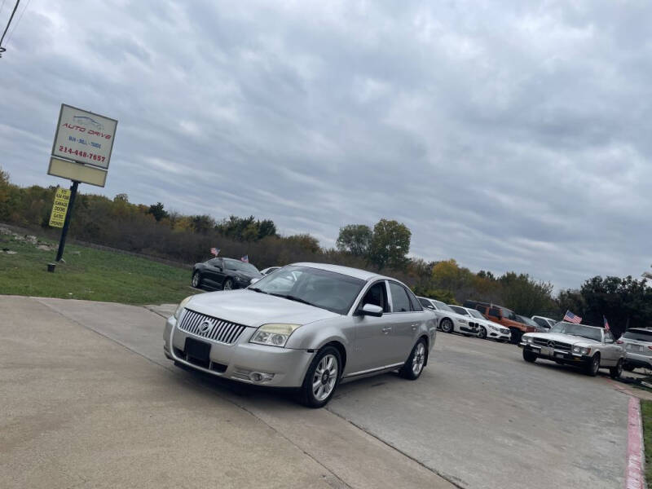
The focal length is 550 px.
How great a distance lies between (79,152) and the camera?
743 inches

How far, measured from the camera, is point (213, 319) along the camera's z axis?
19.4ft

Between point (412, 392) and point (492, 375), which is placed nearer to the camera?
point (412, 392)

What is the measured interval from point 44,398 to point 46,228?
69339mm

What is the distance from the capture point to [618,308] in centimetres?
4528

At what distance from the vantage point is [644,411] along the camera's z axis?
32.7 feet

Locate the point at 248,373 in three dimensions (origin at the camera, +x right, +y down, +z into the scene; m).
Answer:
(-0.78, 1.31, 5.59)

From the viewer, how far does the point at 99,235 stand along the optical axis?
6391 cm

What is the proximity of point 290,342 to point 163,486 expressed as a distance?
231 cm

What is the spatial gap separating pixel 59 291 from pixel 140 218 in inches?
2151

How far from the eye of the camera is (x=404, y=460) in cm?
496

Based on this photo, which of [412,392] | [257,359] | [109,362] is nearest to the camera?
[257,359]

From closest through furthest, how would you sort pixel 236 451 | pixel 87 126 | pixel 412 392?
pixel 236 451 → pixel 412 392 → pixel 87 126

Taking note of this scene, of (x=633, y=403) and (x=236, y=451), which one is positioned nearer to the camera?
(x=236, y=451)

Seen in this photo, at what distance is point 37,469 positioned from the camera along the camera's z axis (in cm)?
355

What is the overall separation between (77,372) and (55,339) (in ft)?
5.50

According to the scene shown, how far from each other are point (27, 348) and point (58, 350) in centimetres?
34

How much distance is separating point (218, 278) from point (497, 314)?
1570 centimetres

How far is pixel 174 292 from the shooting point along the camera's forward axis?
17.1 metres

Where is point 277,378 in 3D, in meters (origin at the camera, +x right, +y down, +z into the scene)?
(-0.49, 1.37, 5.63)

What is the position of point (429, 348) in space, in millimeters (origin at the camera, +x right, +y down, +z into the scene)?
(1762, 1776, 9445)

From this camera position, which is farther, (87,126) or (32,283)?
(87,126)

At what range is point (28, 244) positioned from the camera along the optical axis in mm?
29891
